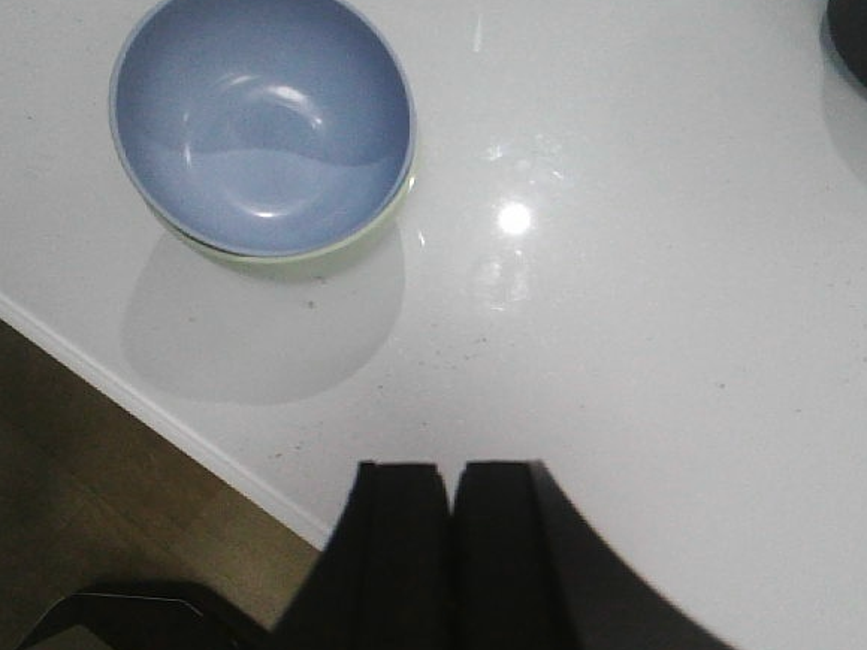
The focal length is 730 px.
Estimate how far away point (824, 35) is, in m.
0.463
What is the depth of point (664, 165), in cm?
41.9
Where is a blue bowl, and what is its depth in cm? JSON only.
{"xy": [265, 118], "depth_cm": 38.8}
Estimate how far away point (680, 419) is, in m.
0.357
